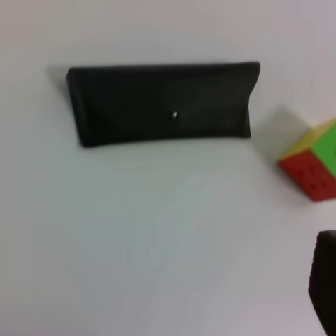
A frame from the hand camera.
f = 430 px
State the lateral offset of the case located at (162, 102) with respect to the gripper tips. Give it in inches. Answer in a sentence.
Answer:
The lateral move that lines the hand up with the case located at (162, 102) is 1.3 in right.
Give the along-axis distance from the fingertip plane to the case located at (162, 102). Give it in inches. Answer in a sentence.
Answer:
The forward offset of the case located at (162, 102) from the gripper's fingertips along the gripper's pointing direction is 10.4 in.
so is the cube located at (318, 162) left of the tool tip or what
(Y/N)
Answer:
N.
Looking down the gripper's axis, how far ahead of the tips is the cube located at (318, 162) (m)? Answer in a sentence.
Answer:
Depth-wise, along the approach, the cube located at (318, 162) lies in front of the fingers by 0.226 m.
